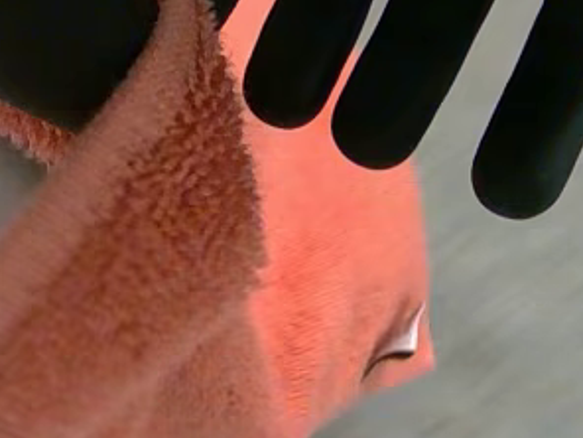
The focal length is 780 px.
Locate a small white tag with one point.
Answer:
(400, 346)

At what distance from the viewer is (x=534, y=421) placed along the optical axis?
0.507m

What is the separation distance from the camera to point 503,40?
19.96 inches

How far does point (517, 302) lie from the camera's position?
508 mm

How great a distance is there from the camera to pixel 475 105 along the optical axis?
51.3 centimetres

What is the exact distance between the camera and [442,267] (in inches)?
20.59

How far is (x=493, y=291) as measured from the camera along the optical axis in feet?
1.682

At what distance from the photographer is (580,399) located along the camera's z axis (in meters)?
0.498

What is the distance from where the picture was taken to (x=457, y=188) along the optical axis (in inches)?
20.40
